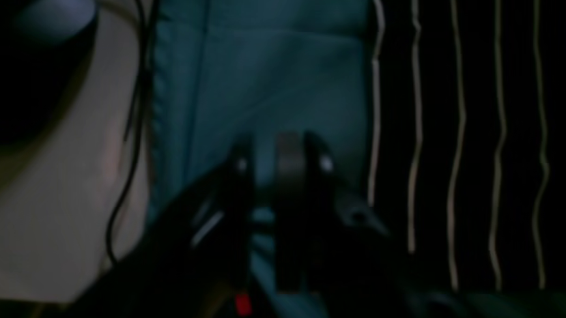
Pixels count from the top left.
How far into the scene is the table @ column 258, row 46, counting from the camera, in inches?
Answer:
I'd say 9.0 inches.
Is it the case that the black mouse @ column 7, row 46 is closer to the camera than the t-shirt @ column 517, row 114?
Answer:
yes
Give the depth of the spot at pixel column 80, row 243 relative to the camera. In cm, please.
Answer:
The camera is 20.5 centimetres from the spot at pixel column 80, row 243.
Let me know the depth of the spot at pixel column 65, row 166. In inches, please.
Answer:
About 8.3 inches from the camera.
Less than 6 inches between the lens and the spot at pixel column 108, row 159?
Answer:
no
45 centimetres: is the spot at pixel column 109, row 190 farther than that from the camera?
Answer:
no
